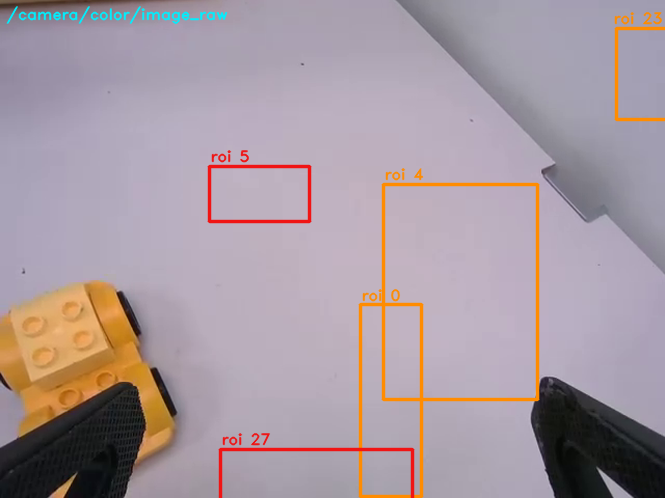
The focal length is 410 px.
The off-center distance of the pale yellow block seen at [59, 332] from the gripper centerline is 125 millimeters left.
